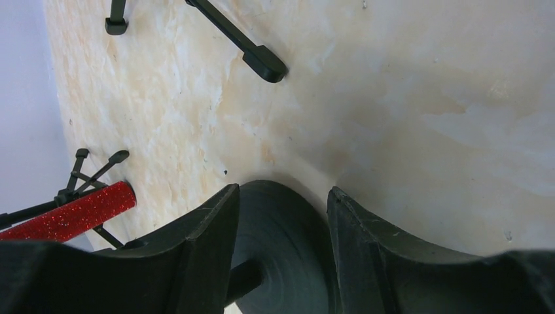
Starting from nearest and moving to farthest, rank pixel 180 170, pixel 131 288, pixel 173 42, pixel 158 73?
pixel 131 288 → pixel 173 42 → pixel 158 73 → pixel 180 170

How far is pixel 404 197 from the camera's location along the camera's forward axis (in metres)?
0.126

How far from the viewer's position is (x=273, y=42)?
152 millimetres

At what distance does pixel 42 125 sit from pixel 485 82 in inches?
28.27

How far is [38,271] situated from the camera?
1.29 inches

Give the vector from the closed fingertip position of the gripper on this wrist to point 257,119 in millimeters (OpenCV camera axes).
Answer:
(-15, -43, 27)

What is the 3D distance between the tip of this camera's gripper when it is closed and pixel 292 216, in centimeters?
1.8

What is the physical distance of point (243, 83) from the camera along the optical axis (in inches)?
6.92

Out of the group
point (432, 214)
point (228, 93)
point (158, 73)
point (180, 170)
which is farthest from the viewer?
point (180, 170)

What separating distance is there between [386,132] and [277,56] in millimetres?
71

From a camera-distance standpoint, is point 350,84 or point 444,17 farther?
point 350,84

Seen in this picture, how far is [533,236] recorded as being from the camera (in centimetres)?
9.8

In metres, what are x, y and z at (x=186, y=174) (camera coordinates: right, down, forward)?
(-0.087, 0.016, 0.257)

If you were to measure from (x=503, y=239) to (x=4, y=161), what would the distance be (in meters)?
0.768

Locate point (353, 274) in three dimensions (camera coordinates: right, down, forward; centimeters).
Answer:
(2.4, 4.0, 9.6)

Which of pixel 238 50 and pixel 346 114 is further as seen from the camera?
pixel 238 50

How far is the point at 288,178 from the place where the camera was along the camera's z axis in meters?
0.172

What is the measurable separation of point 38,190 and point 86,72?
427 mm

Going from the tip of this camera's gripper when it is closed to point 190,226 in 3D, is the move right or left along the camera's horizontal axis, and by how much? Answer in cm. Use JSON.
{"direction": "left", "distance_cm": 2.9}

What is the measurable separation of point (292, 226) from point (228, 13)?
131 millimetres

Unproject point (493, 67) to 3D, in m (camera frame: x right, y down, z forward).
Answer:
(0.070, -0.030, 0.093)

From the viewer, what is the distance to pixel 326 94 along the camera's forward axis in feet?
0.453

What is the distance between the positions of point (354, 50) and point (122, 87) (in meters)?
0.275

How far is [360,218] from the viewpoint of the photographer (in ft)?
0.321

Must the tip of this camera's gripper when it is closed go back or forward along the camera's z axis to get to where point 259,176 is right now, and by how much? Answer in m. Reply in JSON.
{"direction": "forward", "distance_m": 0.040}

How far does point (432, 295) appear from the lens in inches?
2.00

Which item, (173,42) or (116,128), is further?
(116,128)
